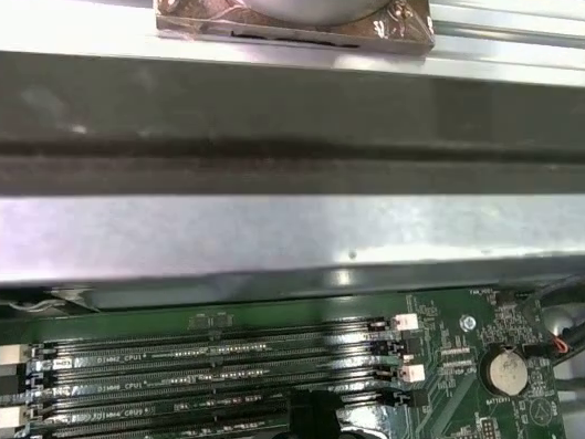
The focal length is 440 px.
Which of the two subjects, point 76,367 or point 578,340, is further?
point 578,340

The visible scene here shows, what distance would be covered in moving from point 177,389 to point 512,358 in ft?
0.49

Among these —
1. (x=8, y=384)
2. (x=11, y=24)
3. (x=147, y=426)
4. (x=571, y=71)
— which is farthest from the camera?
(x=571, y=71)

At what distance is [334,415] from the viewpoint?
12.8cm

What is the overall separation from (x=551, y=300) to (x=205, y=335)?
0.605 feet

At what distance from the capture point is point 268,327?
181mm

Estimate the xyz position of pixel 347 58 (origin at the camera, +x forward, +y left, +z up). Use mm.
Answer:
(257, -32, 93)

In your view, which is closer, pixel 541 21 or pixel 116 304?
pixel 116 304

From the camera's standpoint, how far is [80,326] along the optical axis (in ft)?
0.54

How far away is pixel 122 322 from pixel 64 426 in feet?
0.14

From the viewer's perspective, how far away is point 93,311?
0.17m

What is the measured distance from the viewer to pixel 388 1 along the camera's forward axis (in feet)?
0.85

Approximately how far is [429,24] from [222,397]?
0.23 m

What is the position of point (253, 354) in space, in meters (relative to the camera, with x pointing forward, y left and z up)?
(0.176, 0.016, -0.055)

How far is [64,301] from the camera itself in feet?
0.48

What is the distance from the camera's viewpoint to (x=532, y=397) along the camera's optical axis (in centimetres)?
20.3

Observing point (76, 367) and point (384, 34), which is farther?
point (384, 34)

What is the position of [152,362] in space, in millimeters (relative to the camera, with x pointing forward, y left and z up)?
(167, 55, -55)

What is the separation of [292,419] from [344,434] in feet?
0.06

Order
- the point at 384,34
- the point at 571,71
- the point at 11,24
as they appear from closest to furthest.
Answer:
1. the point at 11,24
2. the point at 384,34
3. the point at 571,71

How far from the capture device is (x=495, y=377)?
0.19 m

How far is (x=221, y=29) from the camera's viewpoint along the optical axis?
23.7 cm

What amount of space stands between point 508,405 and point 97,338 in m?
0.18
